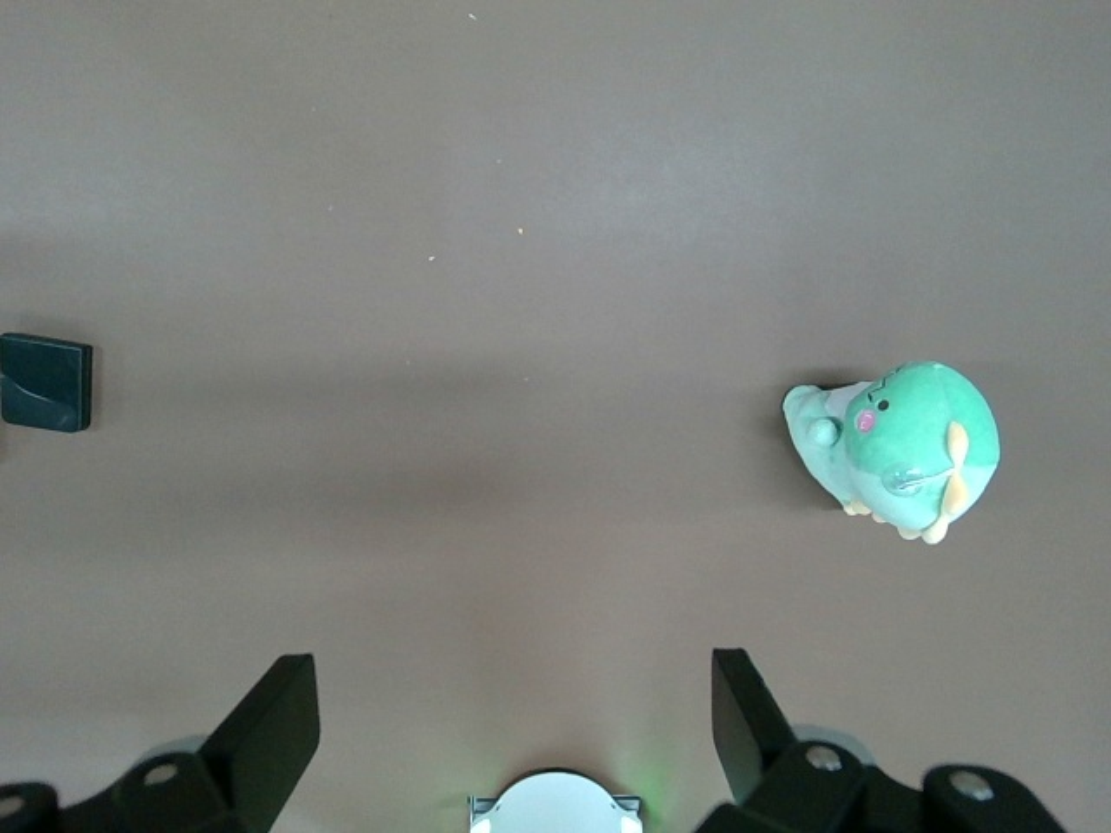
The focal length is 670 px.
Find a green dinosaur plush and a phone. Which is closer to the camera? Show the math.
Green dinosaur plush: pixel (894, 443), depth ≈ 47.3 cm
Phone: pixel (47, 384), depth ≈ 61.0 cm
Depths: 47.3 < 61.0
Answer: green dinosaur plush
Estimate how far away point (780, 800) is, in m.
0.094
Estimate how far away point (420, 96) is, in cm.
57.3
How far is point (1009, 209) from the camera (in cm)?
59.5
